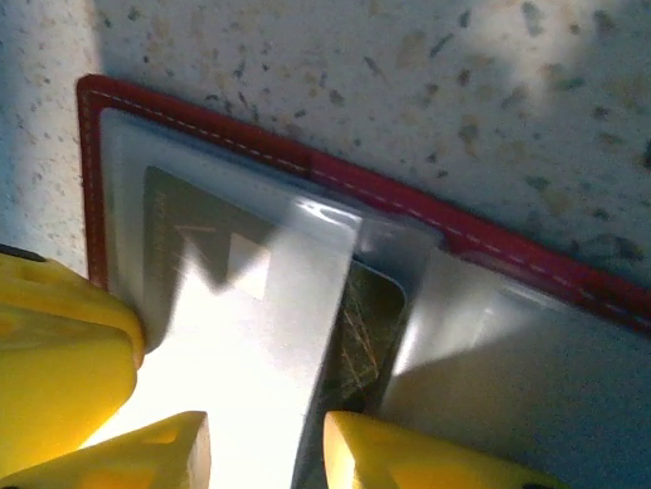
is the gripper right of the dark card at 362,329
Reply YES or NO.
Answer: NO
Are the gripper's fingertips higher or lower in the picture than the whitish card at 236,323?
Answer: lower
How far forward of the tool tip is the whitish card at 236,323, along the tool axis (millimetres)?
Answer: roughly 12 millimetres
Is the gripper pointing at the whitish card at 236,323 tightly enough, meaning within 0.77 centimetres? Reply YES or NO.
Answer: NO
